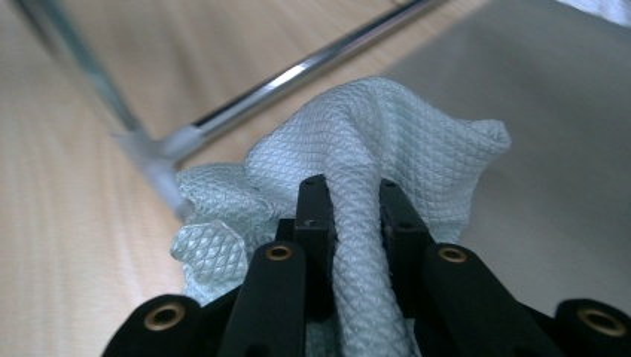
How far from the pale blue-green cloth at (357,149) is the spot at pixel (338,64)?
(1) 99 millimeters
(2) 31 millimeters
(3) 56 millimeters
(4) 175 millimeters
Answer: (1)
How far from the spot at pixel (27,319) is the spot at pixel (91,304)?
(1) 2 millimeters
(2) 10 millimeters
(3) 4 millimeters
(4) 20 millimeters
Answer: (4)
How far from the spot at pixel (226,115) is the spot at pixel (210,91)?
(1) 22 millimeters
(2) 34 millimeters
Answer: (1)
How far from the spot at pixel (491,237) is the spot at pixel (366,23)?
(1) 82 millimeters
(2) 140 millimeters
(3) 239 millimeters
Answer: (2)
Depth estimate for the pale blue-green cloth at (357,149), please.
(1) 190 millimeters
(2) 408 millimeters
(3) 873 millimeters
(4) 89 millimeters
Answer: (4)
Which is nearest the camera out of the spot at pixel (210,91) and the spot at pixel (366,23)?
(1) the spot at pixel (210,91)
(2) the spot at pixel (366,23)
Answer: (1)
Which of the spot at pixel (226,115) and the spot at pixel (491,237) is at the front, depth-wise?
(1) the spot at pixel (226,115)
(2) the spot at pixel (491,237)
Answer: (2)
